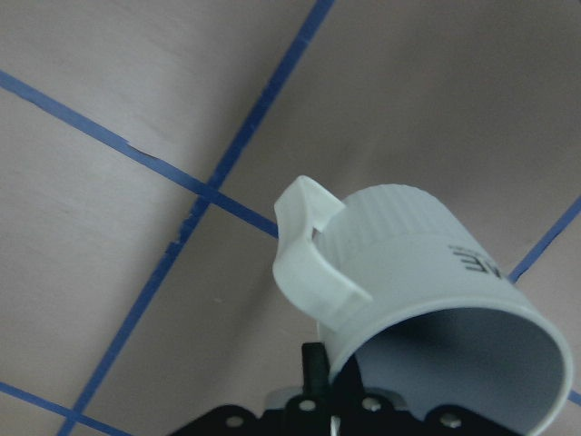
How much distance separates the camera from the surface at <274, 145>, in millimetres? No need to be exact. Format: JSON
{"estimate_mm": 270}
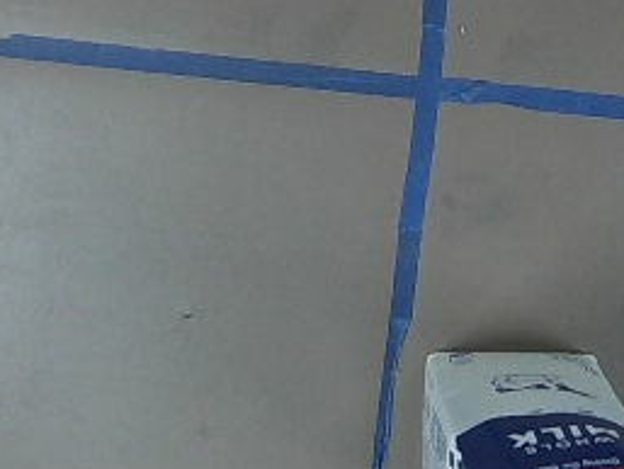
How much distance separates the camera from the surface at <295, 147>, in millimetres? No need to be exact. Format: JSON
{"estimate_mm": 482}
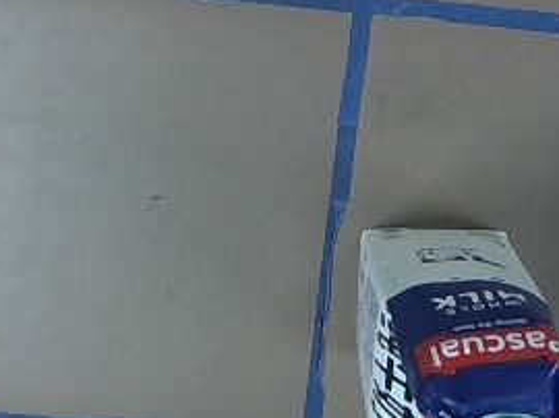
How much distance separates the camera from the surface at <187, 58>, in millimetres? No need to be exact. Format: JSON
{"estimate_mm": 478}
